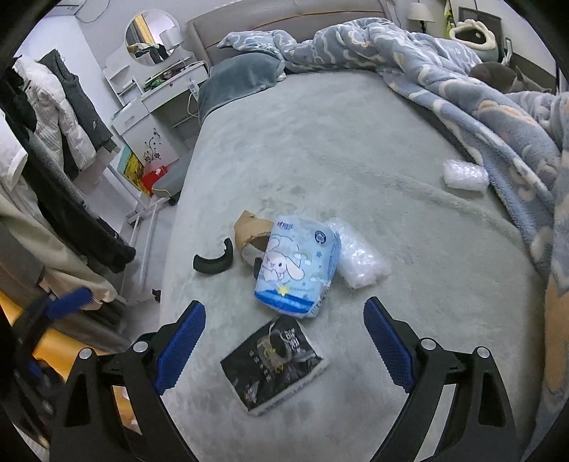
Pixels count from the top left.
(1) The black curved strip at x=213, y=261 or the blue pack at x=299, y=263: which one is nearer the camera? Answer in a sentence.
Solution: Out of the black curved strip at x=213, y=261 and the blue pack at x=299, y=263, closest to the camera is the blue pack.
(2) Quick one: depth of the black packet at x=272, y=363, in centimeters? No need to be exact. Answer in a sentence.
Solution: The black packet at x=272, y=363 sits 14 cm from the camera.
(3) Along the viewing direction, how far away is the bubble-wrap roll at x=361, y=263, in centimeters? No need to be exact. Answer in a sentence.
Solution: The estimated depth of the bubble-wrap roll at x=361, y=263 from the camera is 16 cm.
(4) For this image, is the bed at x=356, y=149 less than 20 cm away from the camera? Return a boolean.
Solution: false
